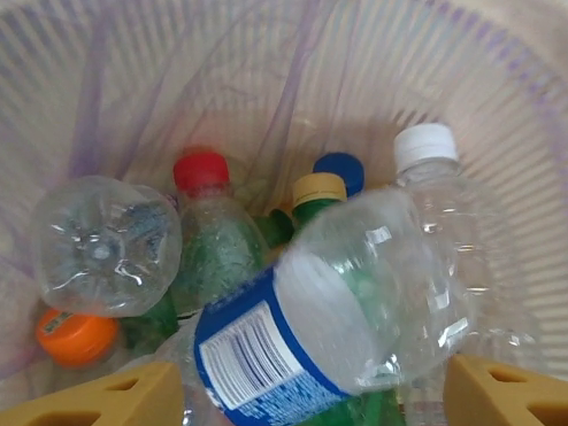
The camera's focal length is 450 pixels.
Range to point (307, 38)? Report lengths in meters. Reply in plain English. The z-distance from the camera to point (307, 38) is 0.188 m.
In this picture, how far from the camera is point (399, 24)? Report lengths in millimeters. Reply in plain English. The range from the camera to point (399, 24) is 180 mm.
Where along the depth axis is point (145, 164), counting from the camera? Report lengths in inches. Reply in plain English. Point (145, 164) lies at roughly 10.1 in from the camera.
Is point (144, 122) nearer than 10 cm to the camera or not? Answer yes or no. No.
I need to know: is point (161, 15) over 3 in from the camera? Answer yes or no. Yes.
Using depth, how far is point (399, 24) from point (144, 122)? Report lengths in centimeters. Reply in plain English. The actual distance between point (399, 24) and point (144, 122) is close to 12.6 cm.
